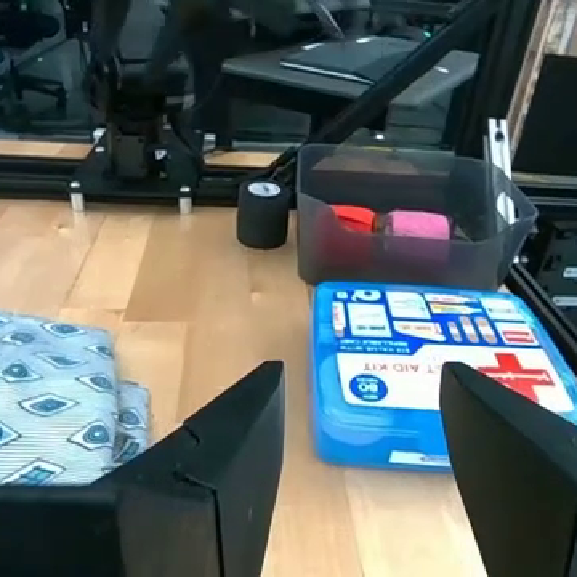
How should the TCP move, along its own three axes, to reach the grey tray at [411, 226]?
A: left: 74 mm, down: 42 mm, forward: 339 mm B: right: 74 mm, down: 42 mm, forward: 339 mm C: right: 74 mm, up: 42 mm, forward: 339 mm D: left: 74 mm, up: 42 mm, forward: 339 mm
B
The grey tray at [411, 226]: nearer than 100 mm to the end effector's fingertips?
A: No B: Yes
A
